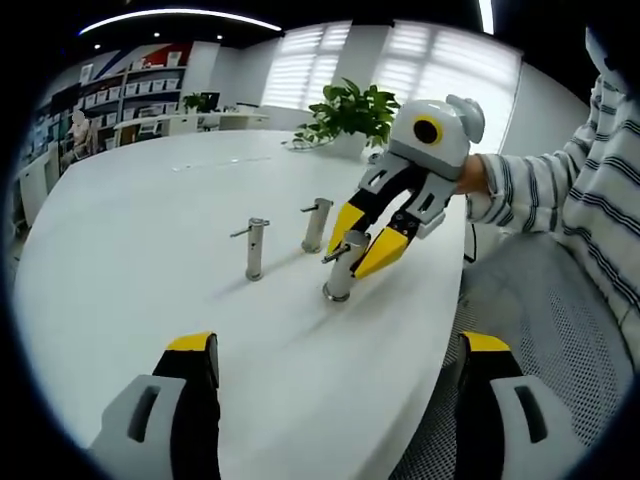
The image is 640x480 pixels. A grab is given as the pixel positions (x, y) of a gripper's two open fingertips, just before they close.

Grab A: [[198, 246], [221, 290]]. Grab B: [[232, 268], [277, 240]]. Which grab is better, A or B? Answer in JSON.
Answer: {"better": "B", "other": "misses"}

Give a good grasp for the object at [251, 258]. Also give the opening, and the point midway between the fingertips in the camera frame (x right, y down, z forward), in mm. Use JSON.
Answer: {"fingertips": [[243, 236], [261, 266]], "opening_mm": 46, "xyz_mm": [-74, 6, 181]}

